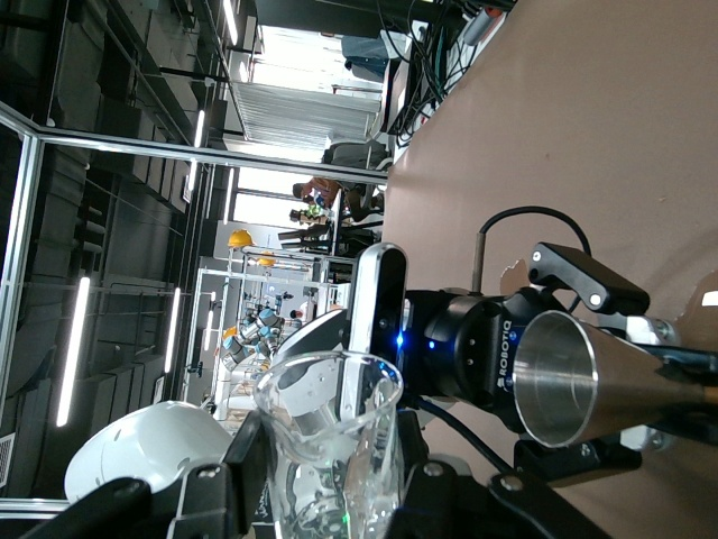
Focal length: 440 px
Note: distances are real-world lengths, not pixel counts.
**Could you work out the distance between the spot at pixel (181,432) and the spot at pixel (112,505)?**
approx. 0.446 m

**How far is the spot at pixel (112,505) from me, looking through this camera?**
approx. 0.100 m

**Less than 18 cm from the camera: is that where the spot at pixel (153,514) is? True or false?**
true

